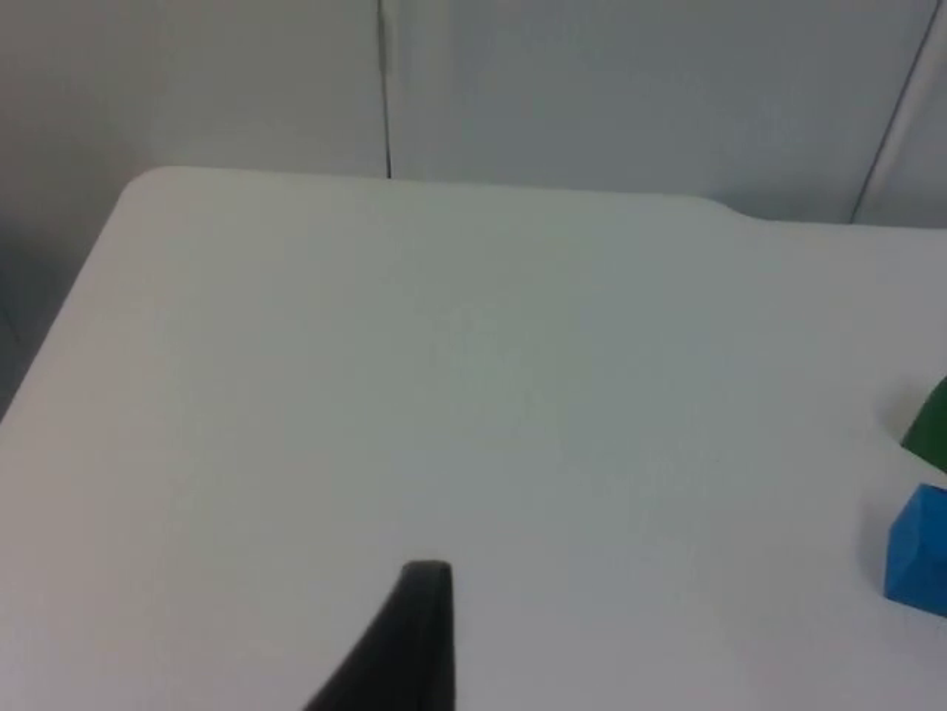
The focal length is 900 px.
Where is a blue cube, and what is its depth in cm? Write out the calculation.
Location: (915, 573)
Opposite edges: (915, 492), (915, 606)
Apparent size = 606 - 492 = 114 px
Actual size ≈ 6.3 cm
Distance from the camera = focal length × actual size / apparent size = 900 × 6.3 / 114 = 49.7 cm
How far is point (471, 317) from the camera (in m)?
0.66
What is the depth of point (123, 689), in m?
0.46
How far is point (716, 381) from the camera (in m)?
0.62
